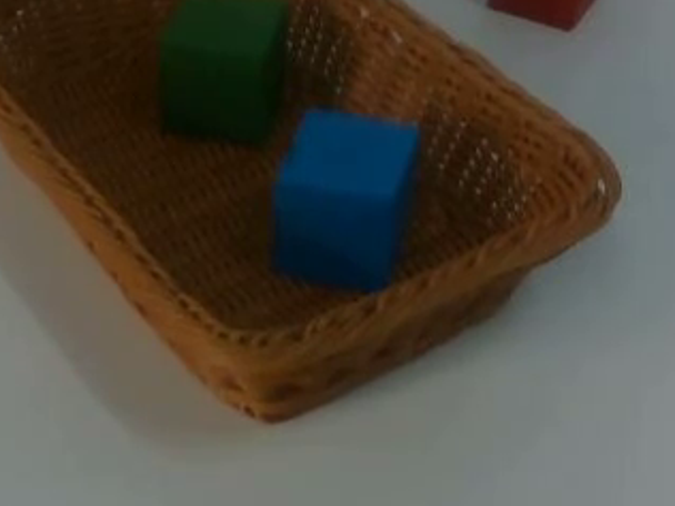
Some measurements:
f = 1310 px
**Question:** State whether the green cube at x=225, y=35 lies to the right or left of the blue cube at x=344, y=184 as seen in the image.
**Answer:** left

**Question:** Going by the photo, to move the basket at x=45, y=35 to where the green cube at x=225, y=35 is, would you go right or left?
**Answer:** right

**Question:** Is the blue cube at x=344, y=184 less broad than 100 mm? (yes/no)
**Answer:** yes

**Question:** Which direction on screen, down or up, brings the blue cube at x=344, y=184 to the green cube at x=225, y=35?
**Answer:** up

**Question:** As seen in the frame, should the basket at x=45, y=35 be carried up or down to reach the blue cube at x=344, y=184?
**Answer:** down

